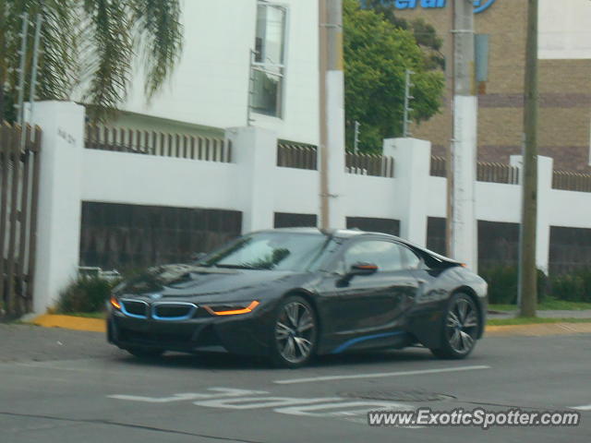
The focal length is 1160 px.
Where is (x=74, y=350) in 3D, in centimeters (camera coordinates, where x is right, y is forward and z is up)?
(-235, 1234, -137)

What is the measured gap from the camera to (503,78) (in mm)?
49562

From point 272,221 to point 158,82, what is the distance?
9.18ft

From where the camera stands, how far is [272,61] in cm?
2533

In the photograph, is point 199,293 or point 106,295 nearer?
point 199,293

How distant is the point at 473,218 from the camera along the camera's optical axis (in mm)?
18188

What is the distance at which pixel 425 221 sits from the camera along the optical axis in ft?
68.8

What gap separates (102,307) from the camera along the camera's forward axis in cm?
1557

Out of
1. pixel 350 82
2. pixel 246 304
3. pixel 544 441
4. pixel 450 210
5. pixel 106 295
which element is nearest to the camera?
pixel 544 441

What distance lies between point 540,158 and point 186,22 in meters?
7.77

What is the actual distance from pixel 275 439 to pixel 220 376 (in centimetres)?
329

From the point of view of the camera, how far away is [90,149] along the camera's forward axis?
627 inches

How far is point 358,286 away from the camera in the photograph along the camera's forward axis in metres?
11.9

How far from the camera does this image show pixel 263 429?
7617 mm

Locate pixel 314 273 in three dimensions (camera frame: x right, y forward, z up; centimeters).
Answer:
(19, 1148, -52)

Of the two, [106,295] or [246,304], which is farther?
[106,295]

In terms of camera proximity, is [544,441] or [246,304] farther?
[246,304]

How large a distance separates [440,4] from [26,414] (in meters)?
46.0

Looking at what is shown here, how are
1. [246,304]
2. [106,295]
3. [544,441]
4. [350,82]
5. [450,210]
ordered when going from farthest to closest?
[350,82] → [450,210] → [106,295] → [246,304] → [544,441]

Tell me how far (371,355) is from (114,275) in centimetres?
465

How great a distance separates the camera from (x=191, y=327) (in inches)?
419

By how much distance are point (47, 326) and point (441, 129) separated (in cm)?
3923

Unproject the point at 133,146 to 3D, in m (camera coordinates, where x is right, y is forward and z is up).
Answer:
(-2.32, 16.67, 1.08)
